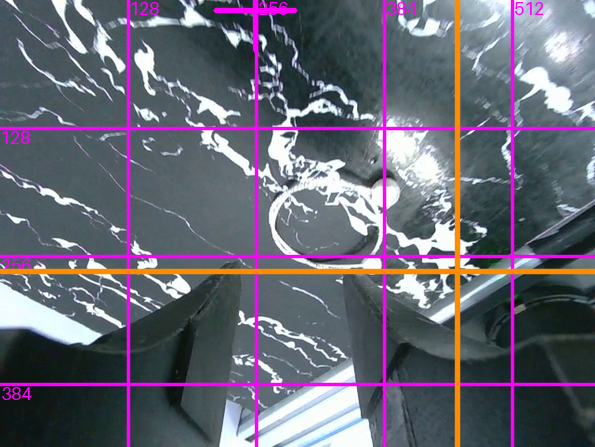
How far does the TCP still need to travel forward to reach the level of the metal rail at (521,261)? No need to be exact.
2 in.

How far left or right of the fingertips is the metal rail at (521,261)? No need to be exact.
Right by 5 in.

